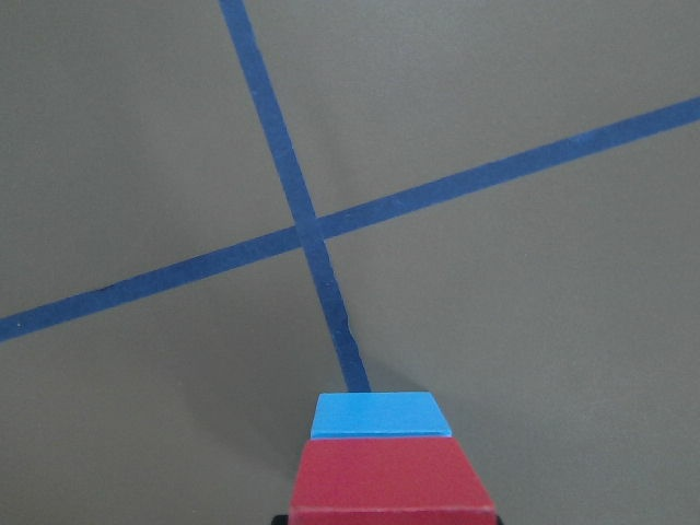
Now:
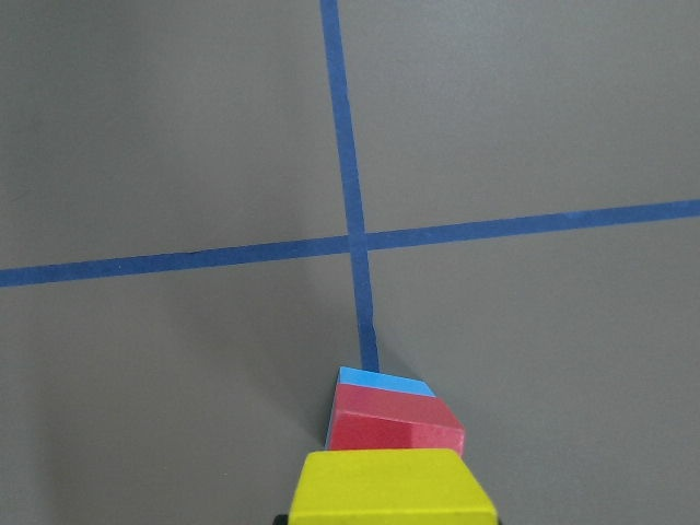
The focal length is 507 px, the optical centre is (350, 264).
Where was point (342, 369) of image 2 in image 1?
[323, 397]
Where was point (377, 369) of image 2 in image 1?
[368, 387]
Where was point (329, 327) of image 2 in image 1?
[296, 347]
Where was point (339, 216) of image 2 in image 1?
[279, 202]
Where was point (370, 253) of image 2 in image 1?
[328, 242]
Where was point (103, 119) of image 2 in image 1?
out of view
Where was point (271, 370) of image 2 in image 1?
[235, 415]
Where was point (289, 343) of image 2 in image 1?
[250, 378]
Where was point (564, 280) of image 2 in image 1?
[587, 225]
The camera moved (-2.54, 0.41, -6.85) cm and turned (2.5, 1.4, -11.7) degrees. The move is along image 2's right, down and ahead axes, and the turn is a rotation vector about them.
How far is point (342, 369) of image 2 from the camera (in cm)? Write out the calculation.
Match in image 1: (323, 397)
Lens distortion: small
Corrected for the turn = (323, 397) rotated by (-2.5, -1.4, 11.7) degrees = (281, 411)
Parallax in x = 281 - 342 = -61 px
Pixels from centre = 281 - 350 = -69 px
Depth = (focal length * move right - pixels from centre * move ahead) / parallax = (507 * (-2.54) - (-69) * (-6.85)) / (-61) = (-1287.78 - 472.65) / (-61) = -1760.43 / (-61) = 28.9 cm
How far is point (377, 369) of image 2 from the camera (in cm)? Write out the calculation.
Match in image 1: (368, 387)
Lens distortion: small
Corrected for the turn = (368, 387) rotated by (-2.5, -1.4, 11.7) degrees = (328, 410)
Parallax in x = 328 - 377 = -49 px
Pixels from centre = 328 - 350 = -22 px
Depth = (focal length * move right - pixels from centre * move ahead) / parallax = (507 * (-2.54) - (-22) * (-6.85)) / (-49) = (-1287.78 - 150.7) / (-49) = -1438.48 / (-49) = 29.4 cm
